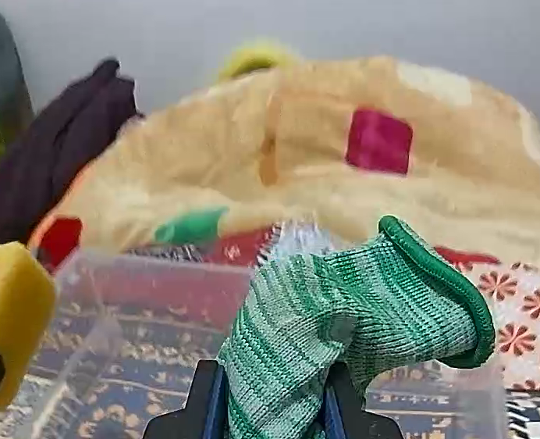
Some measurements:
Using depth, how far is the spot at (420, 25) from the spot at (41, 322)? Tell me briefly.

About 135.2 centimetres.

Is the spot at (376, 94) nearer than 110 centimetres to the camera or not? (Y/N)

Y

Estimate depth: the spot at (267, 229). Tell me briefly.

Depth: 48.6 centimetres.

farther from camera: the spot at (481, 33) or the spot at (83, 420)? Answer in a sentence.

It's the spot at (481, 33).

Estimate, in the real 3D scene, the distance from the spot at (267, 229) to the spot at (481, 33). Tell me briefly.

Best guess: 111.8 centimetres.

what is distance between the spot at (58, 31) and the spot at (83, 420)
Tell me briefly.

Roughly 158.3 centimetres.

Would the spot at (58, 31) be more than 300 centimetres from the camera in this shot? (Y/N)

N

Is the spot at (420, 25) or is the spot at (41, 322) the farther one from the camera? Answer in a sentence.

The spot at (420, 25) sits farther back.

